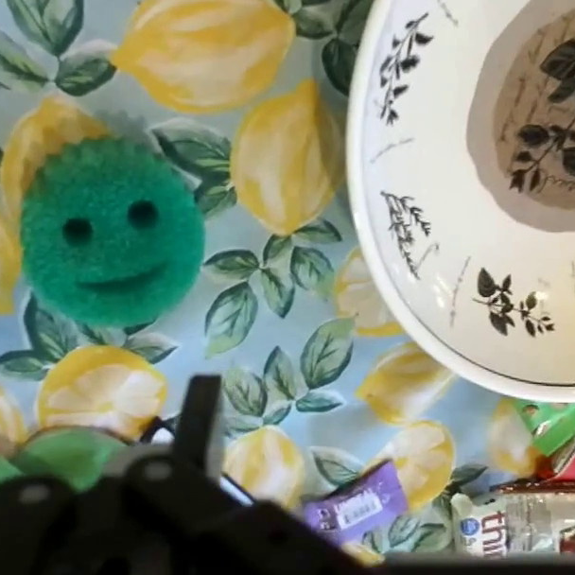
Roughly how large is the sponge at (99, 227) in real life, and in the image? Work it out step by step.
Actual size ≈ 9.6 cm
Opposite edges: (23, 189), (196, 276)
Apparent size = √((196 − 23)² + (276 − 189)²) = 194 px
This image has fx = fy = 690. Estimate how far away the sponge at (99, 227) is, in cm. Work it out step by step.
Distance from the camera = focal length × actual size / apparent size = 690 × 9.6 / 194 = 34.1 cm
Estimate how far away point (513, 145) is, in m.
0.422
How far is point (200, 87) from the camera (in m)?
0.379
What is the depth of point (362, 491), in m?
0.496
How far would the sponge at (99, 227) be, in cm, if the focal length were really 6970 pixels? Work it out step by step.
Distance from the camera = focal length × actual size / apparent size = 6970 × 9.6 / 194 = 344.9 cm
